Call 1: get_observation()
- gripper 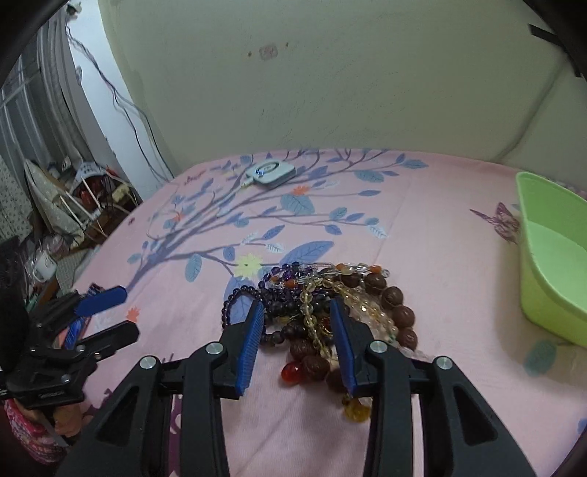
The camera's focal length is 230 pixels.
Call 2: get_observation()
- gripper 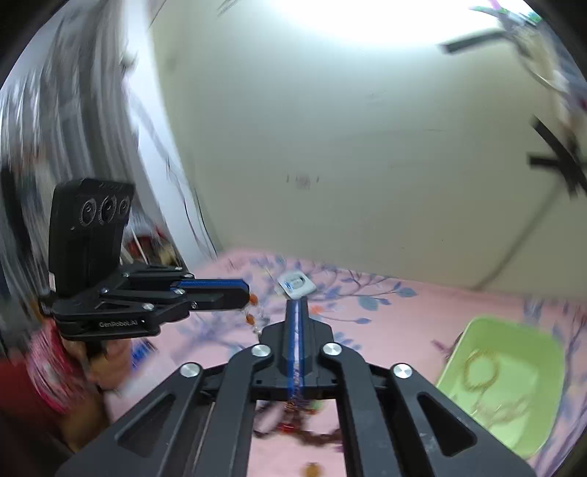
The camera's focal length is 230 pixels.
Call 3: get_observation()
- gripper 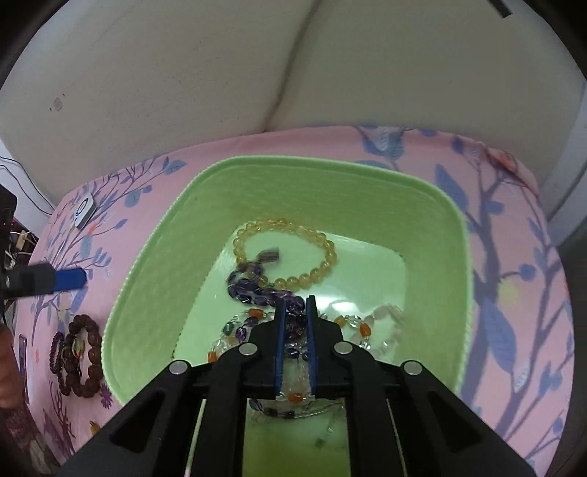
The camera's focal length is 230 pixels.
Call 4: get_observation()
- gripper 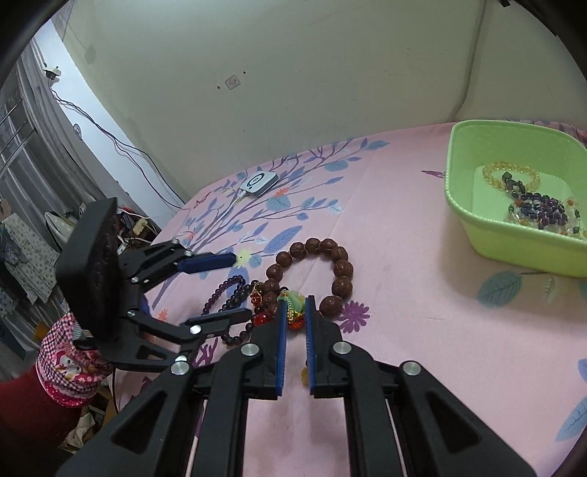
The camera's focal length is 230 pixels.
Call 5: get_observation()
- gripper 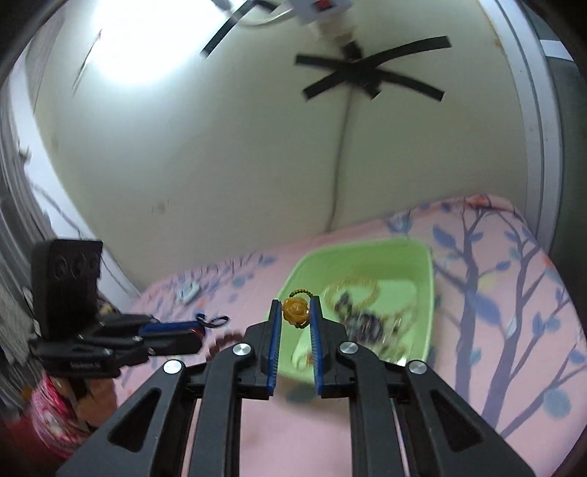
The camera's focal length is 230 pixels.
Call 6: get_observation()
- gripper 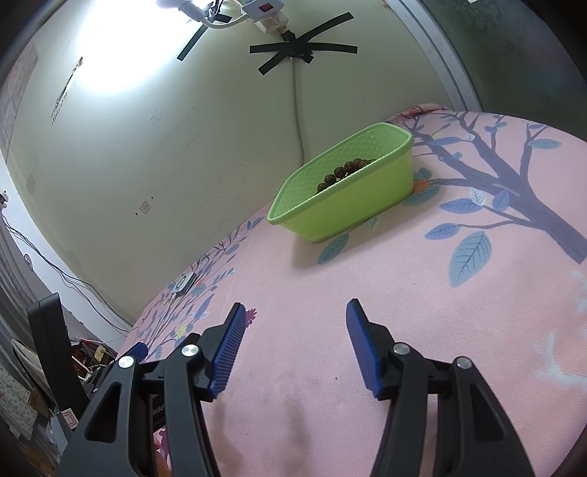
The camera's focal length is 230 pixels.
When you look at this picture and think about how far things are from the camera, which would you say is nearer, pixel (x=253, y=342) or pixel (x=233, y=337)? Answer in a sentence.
Between pixel (x=253, y=342) and pixel (x=233, y=337), the one that comes first in depth is pixel (x=233, y=337).
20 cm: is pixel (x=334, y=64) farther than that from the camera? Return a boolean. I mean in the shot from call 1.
true
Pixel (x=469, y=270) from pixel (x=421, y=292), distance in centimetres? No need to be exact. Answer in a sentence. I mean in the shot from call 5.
The actual distance between pixel (x=469, y=270) and pixel (x=421, y=292) is close to 8 cm.
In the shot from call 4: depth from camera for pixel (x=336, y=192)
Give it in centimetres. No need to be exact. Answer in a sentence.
The estimated depth of pixel (x=336, y=192) from the camera is 29 cm.
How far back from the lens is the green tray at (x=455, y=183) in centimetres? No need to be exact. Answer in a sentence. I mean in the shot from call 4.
From where the picture was taken, the green tray at (x=455, y=183) is about 13 cm away.
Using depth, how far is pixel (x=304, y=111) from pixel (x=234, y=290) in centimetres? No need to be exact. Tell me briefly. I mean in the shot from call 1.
The straight-line distance between pixel (x=304, y=111) and pixel (x=234, y=290) is 32 cm.
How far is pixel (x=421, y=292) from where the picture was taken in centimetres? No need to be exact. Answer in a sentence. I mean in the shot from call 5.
The estimated depth of pixel (x=421, y=292) from the camera is 21 cm.
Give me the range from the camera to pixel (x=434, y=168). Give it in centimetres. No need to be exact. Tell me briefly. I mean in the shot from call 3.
The depth of pixel (x=434, y=168) is 18 cm.
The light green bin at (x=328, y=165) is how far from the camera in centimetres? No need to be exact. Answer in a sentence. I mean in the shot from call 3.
Judging by eye, the light green bin at (x=328, y=165) is 13 cm from the camera.
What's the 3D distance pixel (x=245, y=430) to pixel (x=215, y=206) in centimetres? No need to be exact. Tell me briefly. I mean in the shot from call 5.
distance from pixel (x=245, y=430) to pixel (x=215, y=206) is roughly 40 cm
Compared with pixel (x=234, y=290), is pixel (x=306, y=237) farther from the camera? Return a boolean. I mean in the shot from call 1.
true
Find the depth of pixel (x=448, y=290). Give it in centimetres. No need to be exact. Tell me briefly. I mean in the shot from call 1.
The camera's distance to pixel (x=448, y=290) comes out to 14 cm.
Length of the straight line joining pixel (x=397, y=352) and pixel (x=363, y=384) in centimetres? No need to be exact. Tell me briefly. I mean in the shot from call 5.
Between pixel (x=397, y=352) and pixel (x=363, y=384), the distance is 16 cm.
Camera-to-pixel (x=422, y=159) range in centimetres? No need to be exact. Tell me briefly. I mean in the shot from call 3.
The photo places pixel (x=422, y=159) at a depth of 19 cm.
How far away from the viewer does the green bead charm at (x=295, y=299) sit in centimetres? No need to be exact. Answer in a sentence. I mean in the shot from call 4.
The distance from the camera to the green bead charm at (x=295, y=299) is 13 cm.
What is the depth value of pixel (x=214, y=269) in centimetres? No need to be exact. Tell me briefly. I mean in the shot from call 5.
The distance between the lens and pixel (x=214, y=269) is 57 cm.
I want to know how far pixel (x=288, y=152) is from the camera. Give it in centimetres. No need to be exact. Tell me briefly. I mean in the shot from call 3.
The distance between the lens and pixel (x=288, y=152) is 22 cm.
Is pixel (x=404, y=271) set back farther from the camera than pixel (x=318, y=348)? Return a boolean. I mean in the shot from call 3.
true
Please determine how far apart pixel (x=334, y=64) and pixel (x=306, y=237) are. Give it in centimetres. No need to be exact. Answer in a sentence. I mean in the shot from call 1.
A string stretched from pixel (x=334, y=64) to pixel (x=306, y=237) would measure 27 cm.
